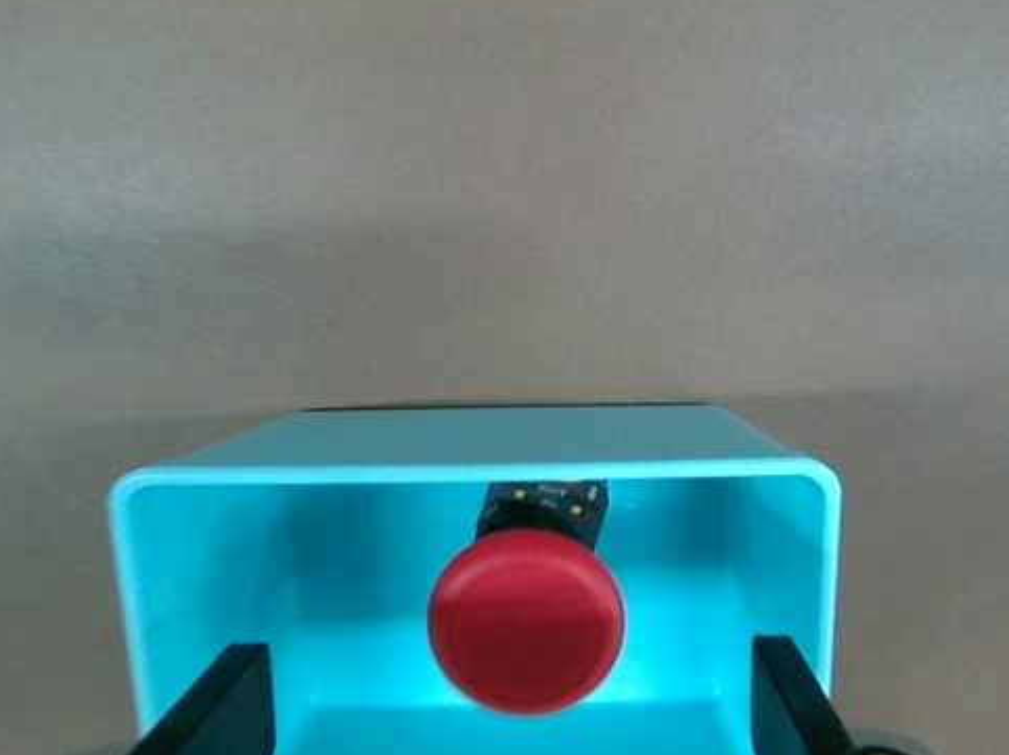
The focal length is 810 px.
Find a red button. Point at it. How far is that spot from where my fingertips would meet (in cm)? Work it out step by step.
Where the fingertips would meet: at (516, 658), depth ≈ 16.4 cm
Red button: at (528, 624), depth ≈ 14.7 cm
Forward = object depth - fingertip depth = 14.7 - 16.4 = -1.7 cm
Right of the fingertips ≈ 0.3 cm
Down from the fingertips ≈ -1.3 cm
Total distance = sqrt(forward^2 + right^2 + down^2) = sqrt((-1.7)^2 + 0.3^2 + (-1.3)^2) = 2.2 cm
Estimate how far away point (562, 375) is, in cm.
22.6
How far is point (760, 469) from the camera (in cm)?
15.6
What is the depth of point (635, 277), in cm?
22.1
